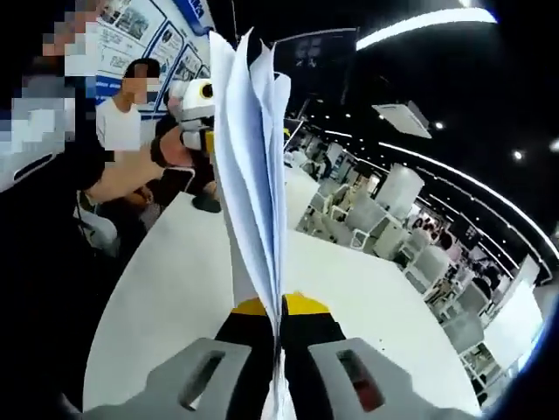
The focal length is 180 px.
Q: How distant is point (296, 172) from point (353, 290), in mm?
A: 1883
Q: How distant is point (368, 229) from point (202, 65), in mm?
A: 3919
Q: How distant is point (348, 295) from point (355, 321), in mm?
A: 105
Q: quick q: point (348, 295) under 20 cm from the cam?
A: no
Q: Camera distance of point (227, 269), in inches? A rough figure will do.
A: 15
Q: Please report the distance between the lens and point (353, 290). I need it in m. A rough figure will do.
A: 0.53
